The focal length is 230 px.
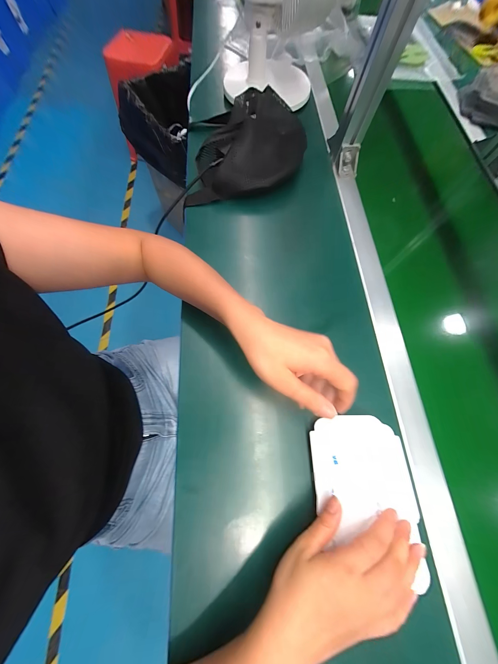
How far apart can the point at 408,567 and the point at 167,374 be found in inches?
17.24

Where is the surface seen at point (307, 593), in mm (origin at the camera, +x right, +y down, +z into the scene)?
(50, 226, 197)

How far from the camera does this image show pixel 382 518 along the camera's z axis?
0.744 ft

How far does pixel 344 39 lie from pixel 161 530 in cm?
125.7

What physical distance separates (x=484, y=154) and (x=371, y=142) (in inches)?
12.20

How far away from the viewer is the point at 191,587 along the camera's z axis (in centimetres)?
24.7

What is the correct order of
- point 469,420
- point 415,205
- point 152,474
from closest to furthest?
point 152,474
point 415,205
point 469,420

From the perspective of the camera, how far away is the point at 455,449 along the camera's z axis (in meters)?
1.108

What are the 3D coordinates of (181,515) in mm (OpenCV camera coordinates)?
(-81, 218, 270)

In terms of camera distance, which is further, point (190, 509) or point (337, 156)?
point (337, 156)

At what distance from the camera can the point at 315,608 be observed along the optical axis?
0.191 m

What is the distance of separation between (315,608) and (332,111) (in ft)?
4.051

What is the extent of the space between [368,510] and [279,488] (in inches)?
3.90

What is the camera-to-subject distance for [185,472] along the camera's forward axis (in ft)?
0.919

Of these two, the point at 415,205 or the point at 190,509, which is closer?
the point at 190,509

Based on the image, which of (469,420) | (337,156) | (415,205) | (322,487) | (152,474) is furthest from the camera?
(469,420)

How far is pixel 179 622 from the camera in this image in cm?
23.6

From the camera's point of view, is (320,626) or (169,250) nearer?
(320,626)

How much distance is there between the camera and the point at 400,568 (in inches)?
8.24

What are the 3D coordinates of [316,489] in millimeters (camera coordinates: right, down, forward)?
(78, 181, 262)

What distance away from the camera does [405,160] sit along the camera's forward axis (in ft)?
1.481

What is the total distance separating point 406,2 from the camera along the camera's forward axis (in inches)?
11.35

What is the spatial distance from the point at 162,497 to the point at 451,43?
1535mm
